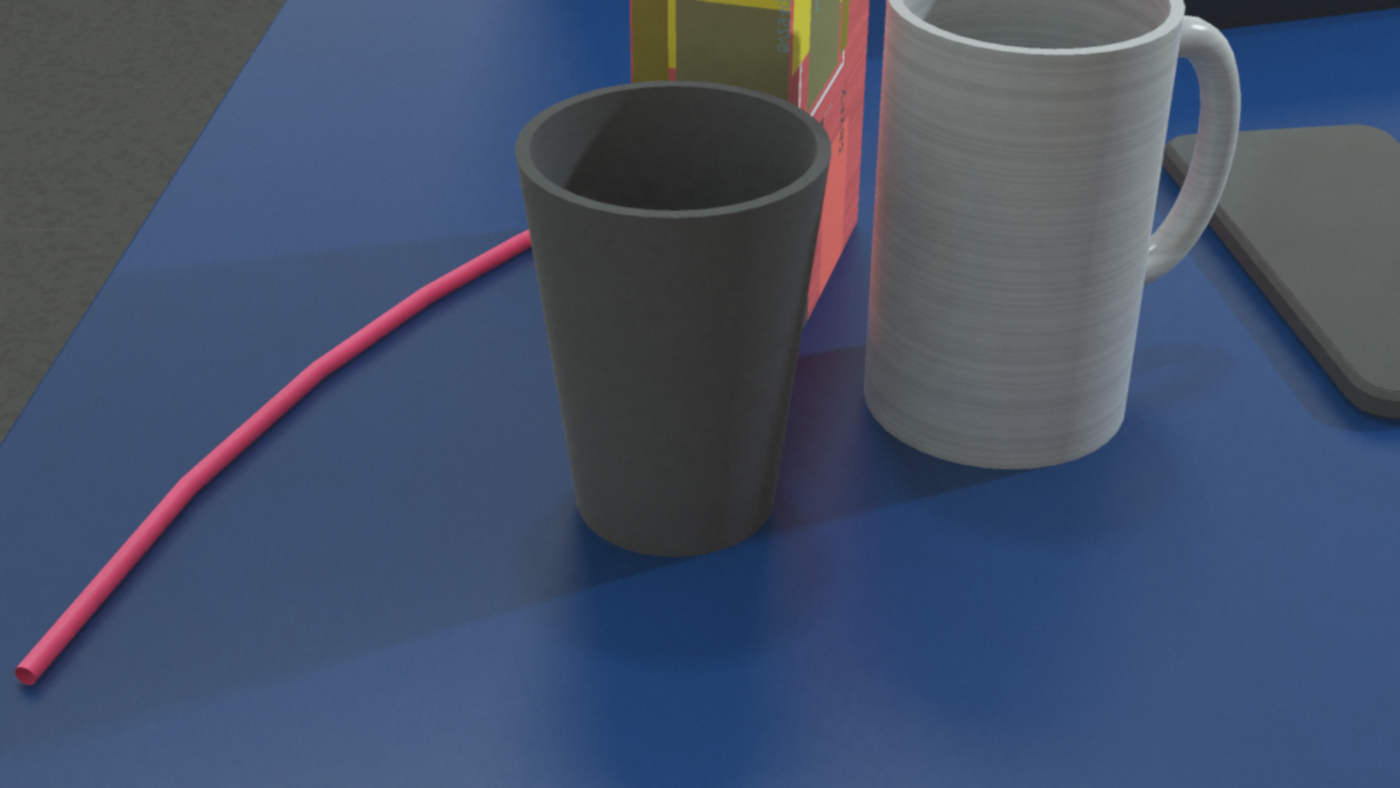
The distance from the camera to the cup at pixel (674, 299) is 0.390 metres.
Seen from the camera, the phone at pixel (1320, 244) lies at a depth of 0.546 metres.
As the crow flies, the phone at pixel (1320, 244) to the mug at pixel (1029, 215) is 0.158 metres.
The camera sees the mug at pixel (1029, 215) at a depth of 0.428 metres.
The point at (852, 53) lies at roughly 0.525 metres from the camera.
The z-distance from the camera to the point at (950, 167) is 0.429 metres.
